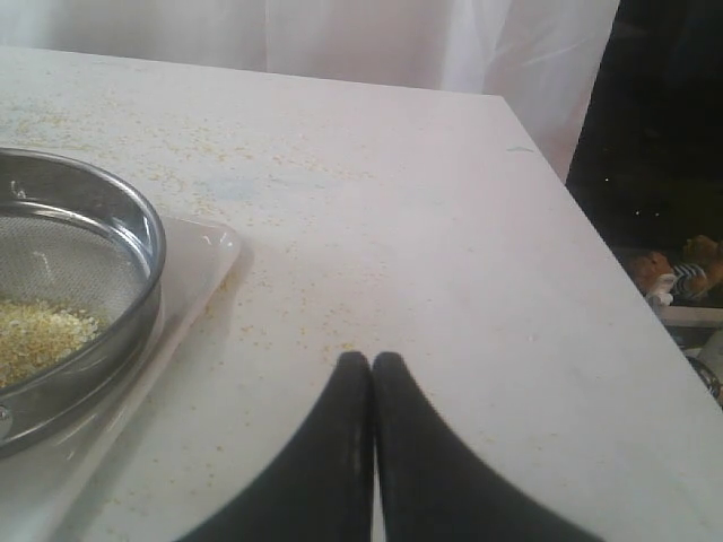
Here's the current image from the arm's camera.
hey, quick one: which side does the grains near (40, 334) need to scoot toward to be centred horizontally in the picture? Right
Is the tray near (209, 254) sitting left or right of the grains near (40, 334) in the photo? Right
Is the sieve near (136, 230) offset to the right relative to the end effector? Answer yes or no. No
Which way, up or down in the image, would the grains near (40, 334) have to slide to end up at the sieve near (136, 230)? Up
